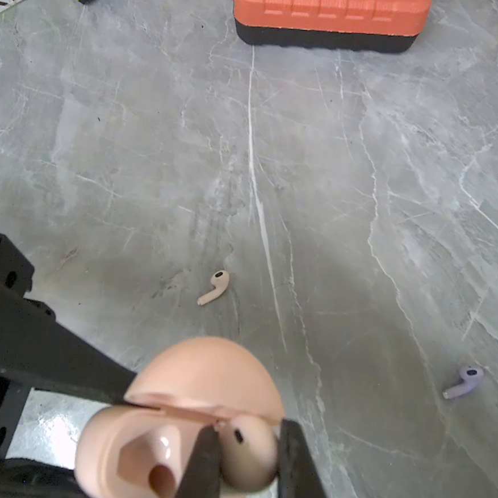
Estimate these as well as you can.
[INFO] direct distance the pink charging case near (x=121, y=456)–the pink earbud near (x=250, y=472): 3.1 cm
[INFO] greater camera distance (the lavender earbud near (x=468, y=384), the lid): The lavender earbud
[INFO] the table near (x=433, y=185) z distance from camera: 35.1 cm
